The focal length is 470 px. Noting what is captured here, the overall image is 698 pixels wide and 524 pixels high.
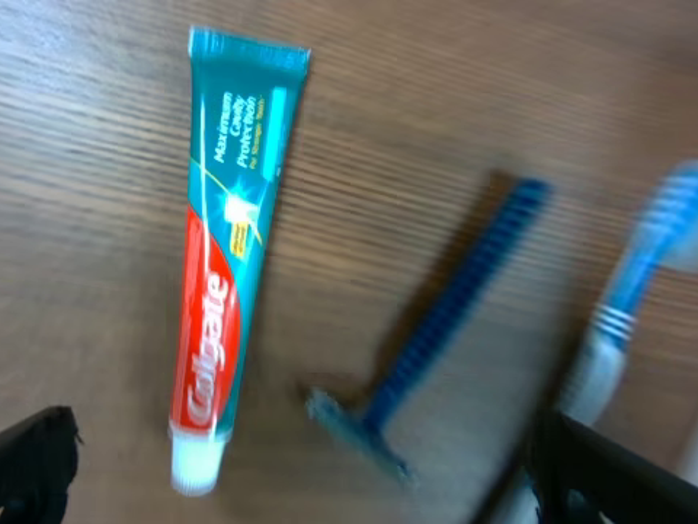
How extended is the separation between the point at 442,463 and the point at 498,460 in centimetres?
2.4

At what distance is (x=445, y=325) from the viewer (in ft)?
0.563

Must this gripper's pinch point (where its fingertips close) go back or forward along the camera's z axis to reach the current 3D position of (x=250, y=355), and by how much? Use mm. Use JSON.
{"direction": "forward", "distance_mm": 75}

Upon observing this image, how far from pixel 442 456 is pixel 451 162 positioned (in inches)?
4.68

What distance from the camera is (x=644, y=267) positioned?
179 millimetres

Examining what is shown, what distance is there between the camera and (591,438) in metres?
0.080

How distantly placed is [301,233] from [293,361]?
4.8 cm

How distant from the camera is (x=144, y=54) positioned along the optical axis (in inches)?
5.42

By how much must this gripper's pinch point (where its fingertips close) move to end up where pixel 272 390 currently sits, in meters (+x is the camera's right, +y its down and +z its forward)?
(-0.019, 0.014, 0.080)

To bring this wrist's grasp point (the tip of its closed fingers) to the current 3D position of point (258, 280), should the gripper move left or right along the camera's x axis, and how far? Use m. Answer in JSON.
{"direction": "left", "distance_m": 0.020}

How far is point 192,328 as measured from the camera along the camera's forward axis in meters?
0.143

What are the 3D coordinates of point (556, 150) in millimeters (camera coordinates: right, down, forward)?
(73, -39, 174)

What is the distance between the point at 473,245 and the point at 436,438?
0.265 feet

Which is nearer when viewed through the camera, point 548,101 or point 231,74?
point 231,74

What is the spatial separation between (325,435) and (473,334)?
70 mm

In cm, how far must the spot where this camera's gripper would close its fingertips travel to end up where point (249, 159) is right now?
8.1

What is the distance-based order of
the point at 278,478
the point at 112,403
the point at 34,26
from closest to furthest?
1. the point at 34,26
2. the point at 112,403
3. the point at 278,478

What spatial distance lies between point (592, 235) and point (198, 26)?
0.516 feet

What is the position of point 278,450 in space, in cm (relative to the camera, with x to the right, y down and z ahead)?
(-2.8, 7.3, 18.2)

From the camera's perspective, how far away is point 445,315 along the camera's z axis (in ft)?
0.560

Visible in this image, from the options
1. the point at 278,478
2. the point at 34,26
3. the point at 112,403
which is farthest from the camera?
the point at 278,478

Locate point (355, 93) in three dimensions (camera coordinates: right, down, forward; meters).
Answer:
(0.002, -0.055, 0.154)

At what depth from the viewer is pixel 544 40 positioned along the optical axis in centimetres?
16.3

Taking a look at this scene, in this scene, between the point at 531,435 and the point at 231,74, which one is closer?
the point at 231,74

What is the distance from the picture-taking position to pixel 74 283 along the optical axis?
0.150 metres

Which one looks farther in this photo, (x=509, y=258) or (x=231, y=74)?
(x=509, y=258)

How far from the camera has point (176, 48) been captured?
0.457 feet
